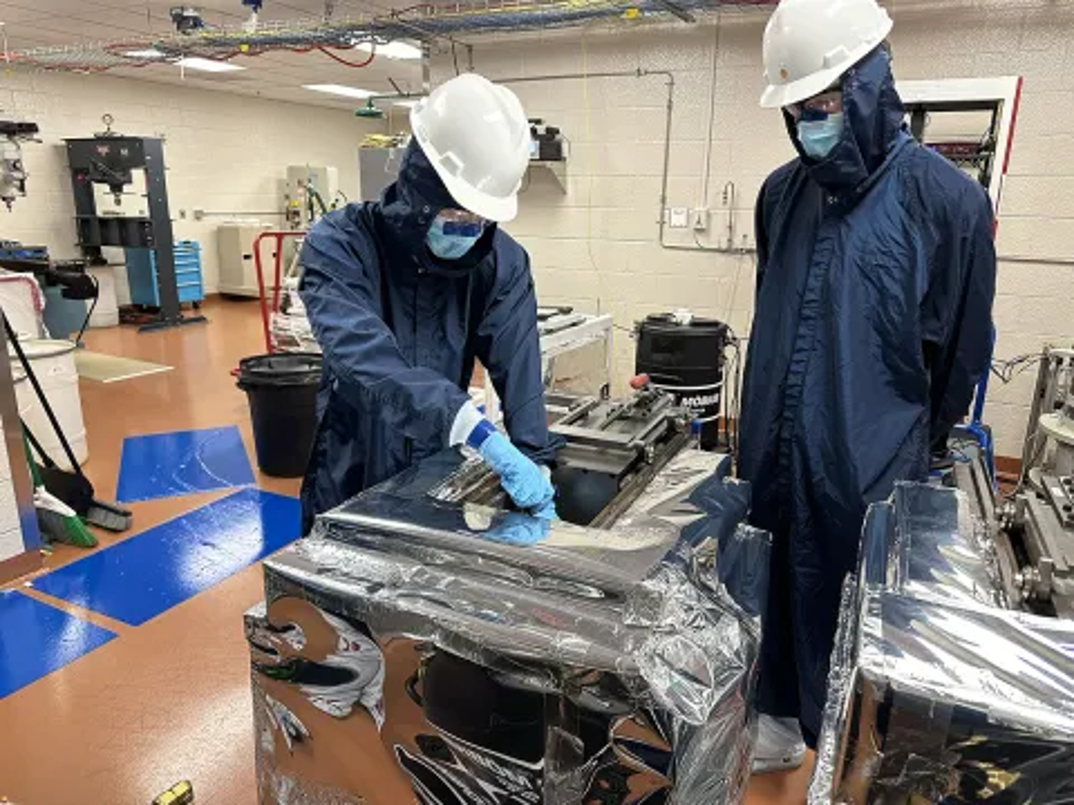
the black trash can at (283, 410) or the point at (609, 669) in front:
the point at (609, 669)
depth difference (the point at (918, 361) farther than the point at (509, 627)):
0.61 m
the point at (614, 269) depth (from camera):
5.03 m
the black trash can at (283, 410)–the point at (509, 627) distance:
2.89 m
